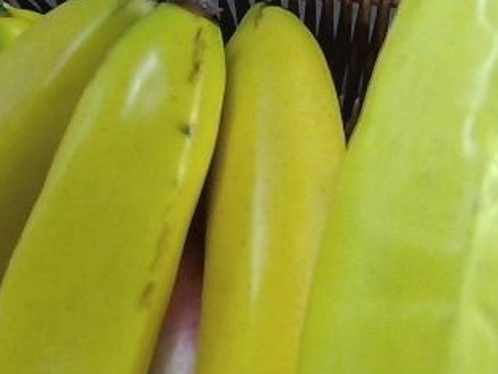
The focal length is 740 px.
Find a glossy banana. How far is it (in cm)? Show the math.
Position in the image: (85, 286)
Edges: (18, 245), (170, 289)
Apparent size = √((170 - 18)² + (289 - 245)²) = 158 px
True size ≈ 3.8 cm
Depth = focal length · true size / apparent size = 740 · 3.8 / 158 = 17.8 cm
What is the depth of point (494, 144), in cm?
12.2
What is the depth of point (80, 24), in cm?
20.2
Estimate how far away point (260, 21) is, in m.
0.218
